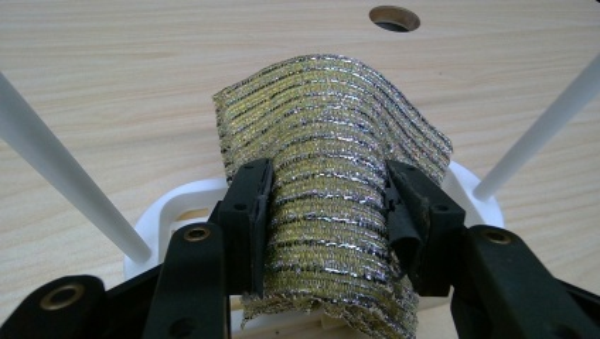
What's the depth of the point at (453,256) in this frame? Roughly 0.076 m from the viewpoint.
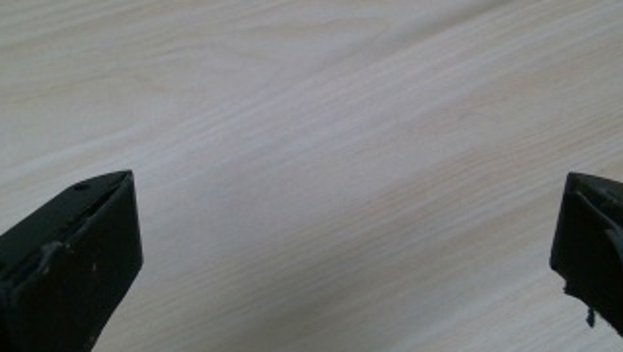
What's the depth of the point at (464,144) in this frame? Roughly 0.184 m from the viewpoint.
